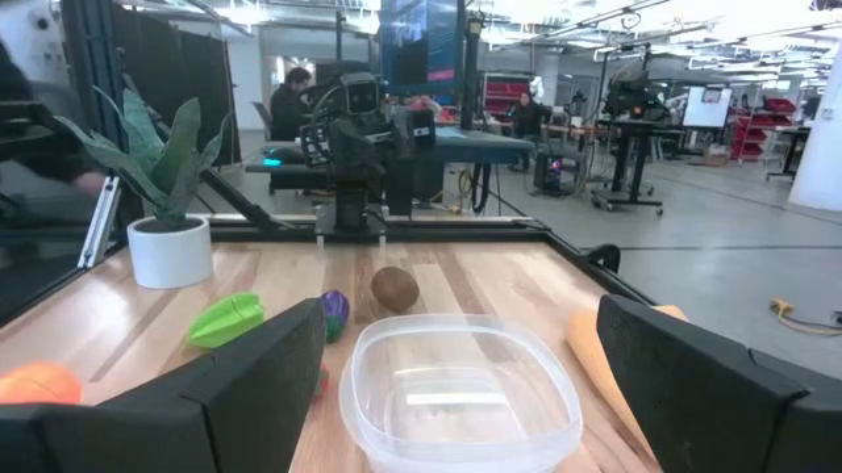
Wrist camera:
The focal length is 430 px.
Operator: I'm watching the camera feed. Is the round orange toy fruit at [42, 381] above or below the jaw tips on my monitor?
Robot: Below
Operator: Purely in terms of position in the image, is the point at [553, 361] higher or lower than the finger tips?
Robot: Lower
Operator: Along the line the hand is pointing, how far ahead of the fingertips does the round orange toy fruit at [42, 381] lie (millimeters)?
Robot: 149 millimeters
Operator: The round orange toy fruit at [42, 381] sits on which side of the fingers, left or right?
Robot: Left
